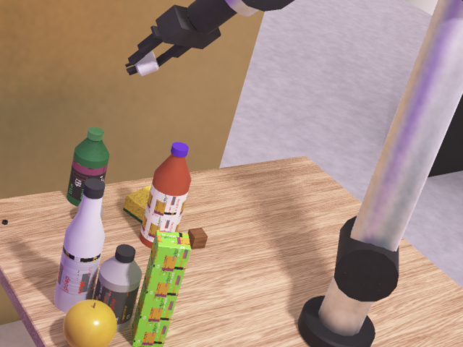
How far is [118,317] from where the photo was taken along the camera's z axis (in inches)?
45.08

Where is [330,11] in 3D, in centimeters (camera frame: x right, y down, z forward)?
(73.0, -119.2, 539.6)

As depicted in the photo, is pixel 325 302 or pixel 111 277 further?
pixel 325 302

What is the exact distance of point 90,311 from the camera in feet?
3.543

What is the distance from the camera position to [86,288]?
114.9 centimetres

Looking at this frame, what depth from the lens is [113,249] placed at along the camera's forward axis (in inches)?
52.52

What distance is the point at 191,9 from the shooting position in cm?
102.7

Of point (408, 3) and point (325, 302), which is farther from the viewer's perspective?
point (408, 3)

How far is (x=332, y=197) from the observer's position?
169.7 cm

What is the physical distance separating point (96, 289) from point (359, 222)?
0.424m

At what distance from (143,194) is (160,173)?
155 mm

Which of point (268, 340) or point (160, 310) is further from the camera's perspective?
point (268, 340)

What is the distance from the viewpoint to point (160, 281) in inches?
42.52

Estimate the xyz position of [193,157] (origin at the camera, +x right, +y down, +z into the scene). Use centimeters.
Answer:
(-10.7, -4.4, 207.5)

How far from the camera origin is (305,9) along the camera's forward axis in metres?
5.263

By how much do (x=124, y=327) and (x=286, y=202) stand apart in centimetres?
57.2

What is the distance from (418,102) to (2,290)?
131.9 centimetres
